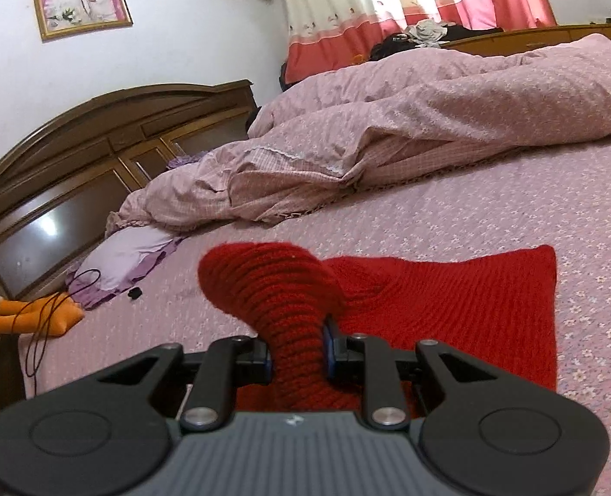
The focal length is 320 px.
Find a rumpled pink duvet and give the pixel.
(421, 123)
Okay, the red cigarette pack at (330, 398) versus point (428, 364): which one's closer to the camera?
Not found
